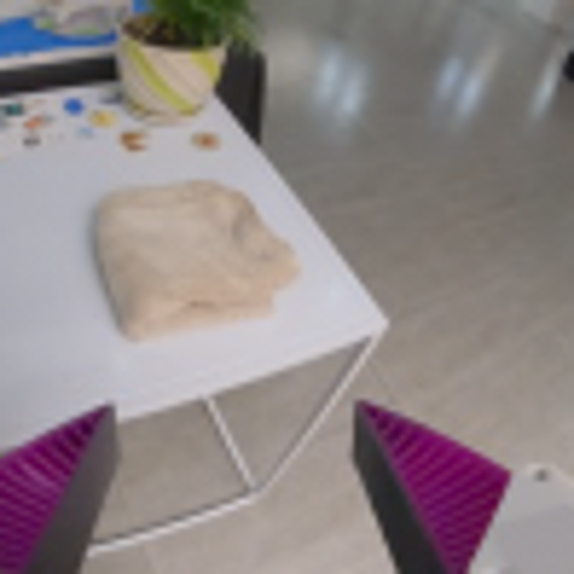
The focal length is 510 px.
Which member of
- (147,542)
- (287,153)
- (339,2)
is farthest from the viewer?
(339,2)

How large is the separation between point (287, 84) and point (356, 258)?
1.33 meters

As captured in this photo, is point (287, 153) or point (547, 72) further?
point (547, 72)

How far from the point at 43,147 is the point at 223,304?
39.4 cm

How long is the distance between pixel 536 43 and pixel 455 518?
6661 millimetres

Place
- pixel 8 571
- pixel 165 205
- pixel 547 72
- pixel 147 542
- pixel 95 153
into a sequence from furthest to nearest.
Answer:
pixel 547 72, pixel 147 542, pixel 95 153, pixel 165 205, pixel 8 571

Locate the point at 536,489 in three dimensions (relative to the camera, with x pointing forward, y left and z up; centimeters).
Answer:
(10.1, -5.9, -4.9)

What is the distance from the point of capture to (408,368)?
165.2 centimetres

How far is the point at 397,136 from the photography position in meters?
2.64

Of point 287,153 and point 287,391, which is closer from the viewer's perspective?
point 287,391

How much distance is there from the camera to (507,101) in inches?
137.74

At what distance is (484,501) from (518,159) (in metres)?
3.22

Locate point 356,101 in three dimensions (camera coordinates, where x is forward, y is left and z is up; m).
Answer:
(2.802, -0.422, 1.066)

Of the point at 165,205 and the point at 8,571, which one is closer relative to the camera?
the point at 8,571

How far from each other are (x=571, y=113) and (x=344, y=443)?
3.94 meters

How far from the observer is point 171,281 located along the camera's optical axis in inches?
20.41

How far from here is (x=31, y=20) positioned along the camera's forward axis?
0.94 metres

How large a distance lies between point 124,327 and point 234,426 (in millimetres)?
927

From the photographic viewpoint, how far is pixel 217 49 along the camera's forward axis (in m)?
0.70

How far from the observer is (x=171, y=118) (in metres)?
0.78

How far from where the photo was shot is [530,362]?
1.81m

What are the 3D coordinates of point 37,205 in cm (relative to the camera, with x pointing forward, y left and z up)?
(60.9, 32.8, 10.2)

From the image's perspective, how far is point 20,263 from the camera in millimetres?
543
